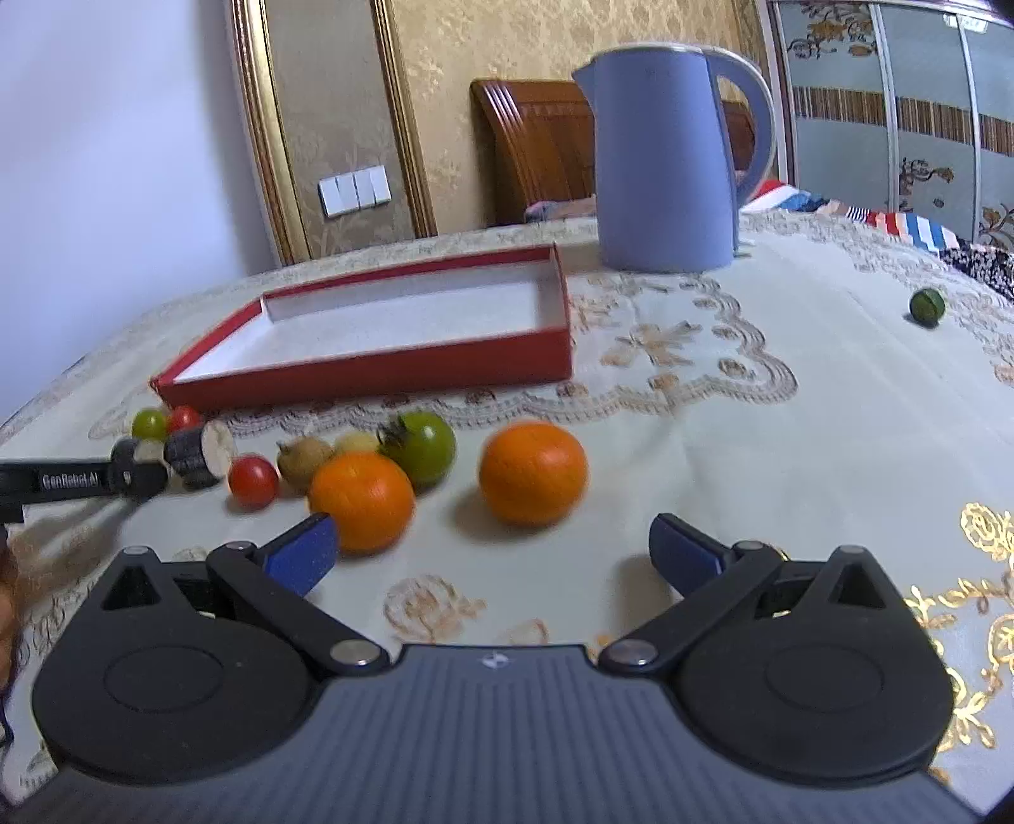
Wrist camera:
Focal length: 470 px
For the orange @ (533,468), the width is 4.2 cm.
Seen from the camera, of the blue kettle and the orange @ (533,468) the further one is the blue kettle.
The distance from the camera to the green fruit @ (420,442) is 20.1 cm.
